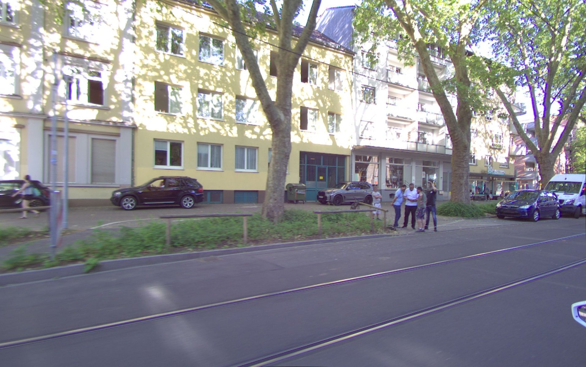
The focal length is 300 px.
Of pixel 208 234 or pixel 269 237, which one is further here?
pixel 269 237

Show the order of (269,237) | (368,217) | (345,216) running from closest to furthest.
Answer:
(269,237) < (368,217) < (345,216)

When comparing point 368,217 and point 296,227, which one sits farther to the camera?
point 368,217

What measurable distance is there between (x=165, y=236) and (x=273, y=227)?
137 inches

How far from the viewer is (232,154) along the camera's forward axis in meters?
21.1

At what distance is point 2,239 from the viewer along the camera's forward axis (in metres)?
7.17

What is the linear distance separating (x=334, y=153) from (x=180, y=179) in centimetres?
1313

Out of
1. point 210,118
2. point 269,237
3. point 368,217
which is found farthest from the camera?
point 210,118

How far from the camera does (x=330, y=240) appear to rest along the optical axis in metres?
8.90

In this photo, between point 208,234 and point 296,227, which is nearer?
point 208,234

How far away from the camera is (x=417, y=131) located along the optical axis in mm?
32864

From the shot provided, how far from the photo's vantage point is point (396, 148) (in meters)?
27.0

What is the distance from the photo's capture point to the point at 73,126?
16.7m

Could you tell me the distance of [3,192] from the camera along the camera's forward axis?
13.4 meters

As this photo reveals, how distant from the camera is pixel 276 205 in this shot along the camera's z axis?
35.8ft

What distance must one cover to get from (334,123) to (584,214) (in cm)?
1746

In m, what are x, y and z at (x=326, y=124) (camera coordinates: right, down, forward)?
(2.65, -5.00, 25.48)

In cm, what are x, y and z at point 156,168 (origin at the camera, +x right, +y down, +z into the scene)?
(-859, -100, 1865)

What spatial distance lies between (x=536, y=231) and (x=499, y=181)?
120 feet

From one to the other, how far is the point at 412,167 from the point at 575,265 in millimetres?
25415

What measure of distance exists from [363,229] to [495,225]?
6446 millimetres

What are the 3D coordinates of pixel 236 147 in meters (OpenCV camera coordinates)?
(-4.19, -2.66, 21.61)

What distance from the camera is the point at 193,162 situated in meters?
19.8
